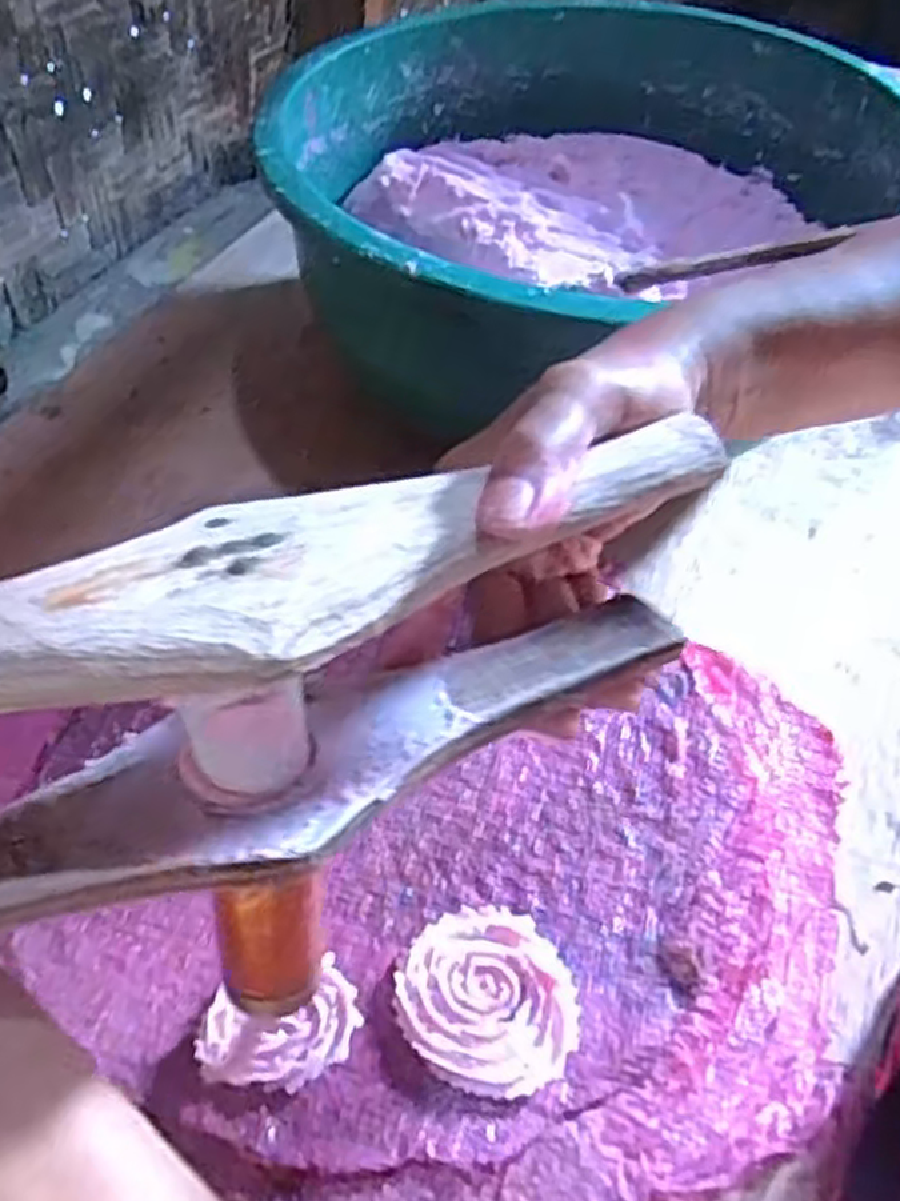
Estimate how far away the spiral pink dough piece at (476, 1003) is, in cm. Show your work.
Edges: (489, 906), (489, 1100)
Physical span: about 8.2 cm
Apparent span = 1100 - 906 = 194 px
Focal length: about 1020 px
Distance = focal length * physical span / apparent span = 1020 * 8.2 / 194 = 43.1 cm
